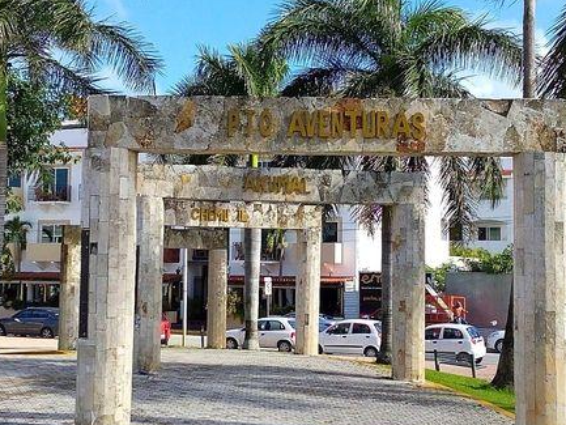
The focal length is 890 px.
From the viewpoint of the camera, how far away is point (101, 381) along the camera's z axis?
1129 cm

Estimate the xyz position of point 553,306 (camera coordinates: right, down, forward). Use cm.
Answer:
(331, 115, 1078)

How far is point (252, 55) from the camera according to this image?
78.1 feet

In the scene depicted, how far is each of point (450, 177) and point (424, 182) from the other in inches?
52.0

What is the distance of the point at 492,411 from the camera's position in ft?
48.1

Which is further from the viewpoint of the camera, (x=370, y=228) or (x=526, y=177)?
(x=370, y=228)

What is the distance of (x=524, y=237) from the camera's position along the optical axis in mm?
11131

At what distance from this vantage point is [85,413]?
11.4 metres

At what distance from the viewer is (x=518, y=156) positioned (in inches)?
451

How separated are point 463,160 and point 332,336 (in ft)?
34.4

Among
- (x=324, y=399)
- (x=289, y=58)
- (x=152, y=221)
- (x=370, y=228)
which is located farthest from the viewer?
(x=370, y=228)

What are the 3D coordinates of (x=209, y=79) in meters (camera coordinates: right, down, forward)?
(-2.06, -3.76, 25.26)

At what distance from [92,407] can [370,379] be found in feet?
30.4

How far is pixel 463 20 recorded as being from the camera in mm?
20269

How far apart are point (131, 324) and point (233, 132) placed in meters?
3.04

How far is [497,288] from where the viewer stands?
135 ft

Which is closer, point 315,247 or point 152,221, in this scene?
point 152,221

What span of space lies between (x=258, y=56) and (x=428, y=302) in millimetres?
18154

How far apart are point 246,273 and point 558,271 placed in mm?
17438

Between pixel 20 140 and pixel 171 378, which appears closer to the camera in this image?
pixel 171 378

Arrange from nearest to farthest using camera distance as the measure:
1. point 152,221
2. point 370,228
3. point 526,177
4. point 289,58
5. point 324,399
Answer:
point 526,177
point 324,399
point 152,221
point 289,58
point 370,228

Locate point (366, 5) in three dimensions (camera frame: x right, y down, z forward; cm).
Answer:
(199, -490, 2128)

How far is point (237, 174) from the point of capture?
1920cm
